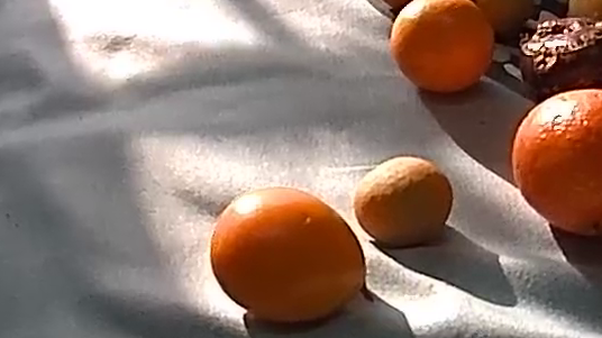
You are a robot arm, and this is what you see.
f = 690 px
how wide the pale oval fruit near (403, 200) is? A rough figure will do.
Something like 3 centimeters.
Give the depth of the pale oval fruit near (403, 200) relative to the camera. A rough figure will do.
Depth: 19 centimeters.
